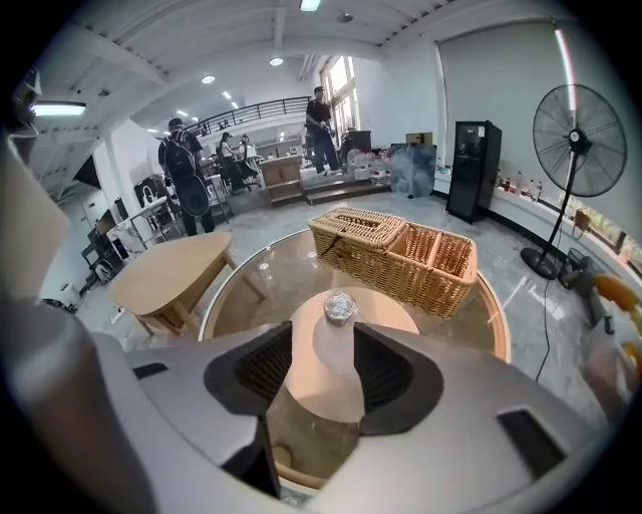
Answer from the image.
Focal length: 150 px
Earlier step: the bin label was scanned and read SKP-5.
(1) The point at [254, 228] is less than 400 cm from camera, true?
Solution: Yes
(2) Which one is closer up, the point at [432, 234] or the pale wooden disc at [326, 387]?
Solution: The point at [432, 234]
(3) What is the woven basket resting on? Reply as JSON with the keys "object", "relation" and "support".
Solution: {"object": "wicker basket", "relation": "on", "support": "round glass table"}
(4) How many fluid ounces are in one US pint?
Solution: 16 US fluid ounces
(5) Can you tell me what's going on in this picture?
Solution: A gripper is held over a round glass table with a small shiny object between its jaws and a wicker basket nearby, in a bright, open workspace with a few people in the background.
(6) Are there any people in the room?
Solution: Yes, there are people in the background.
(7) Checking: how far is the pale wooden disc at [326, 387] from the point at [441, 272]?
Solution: 43.3 cm
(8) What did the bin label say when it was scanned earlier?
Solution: SKP-5
